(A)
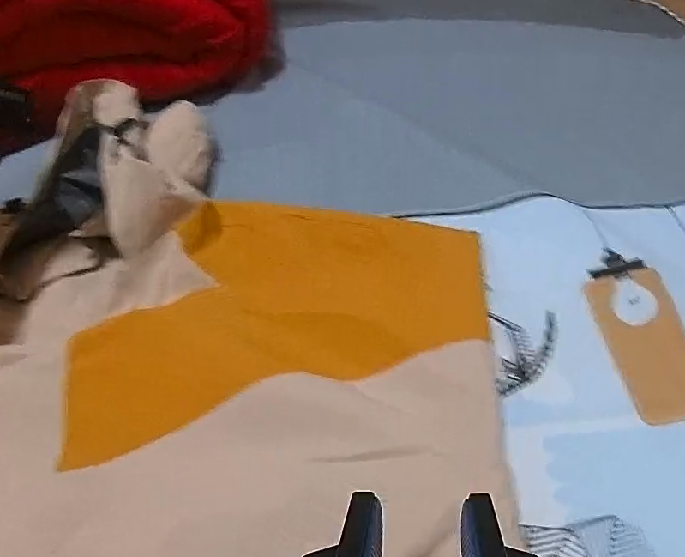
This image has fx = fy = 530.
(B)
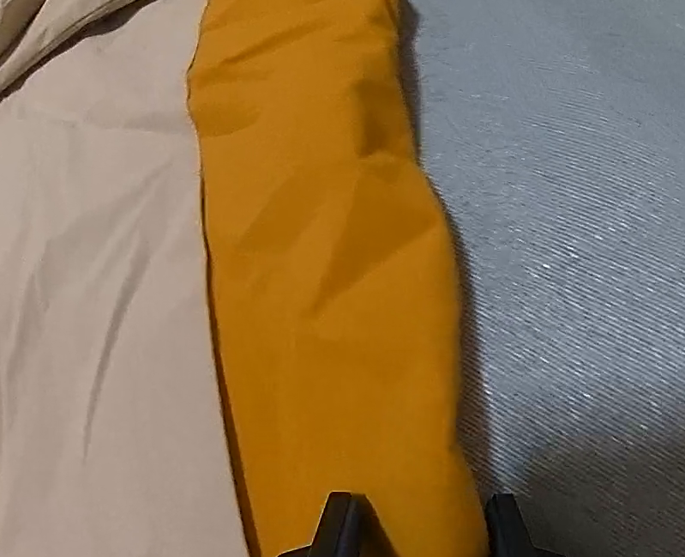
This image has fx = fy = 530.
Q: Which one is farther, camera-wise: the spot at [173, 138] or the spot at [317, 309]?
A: the spot at [173, 138]
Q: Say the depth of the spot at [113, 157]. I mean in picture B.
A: 20.6 centimetres
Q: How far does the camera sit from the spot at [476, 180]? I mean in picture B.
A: 15.4 centimetres
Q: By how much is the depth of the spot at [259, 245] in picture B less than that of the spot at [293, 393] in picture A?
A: 10.2 centimetres
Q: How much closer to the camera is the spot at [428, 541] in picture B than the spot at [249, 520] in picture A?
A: 12.2 centimetres
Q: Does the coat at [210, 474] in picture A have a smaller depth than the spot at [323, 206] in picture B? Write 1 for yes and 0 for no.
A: 0
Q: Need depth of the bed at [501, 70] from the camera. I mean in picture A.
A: 57.6 centimetres
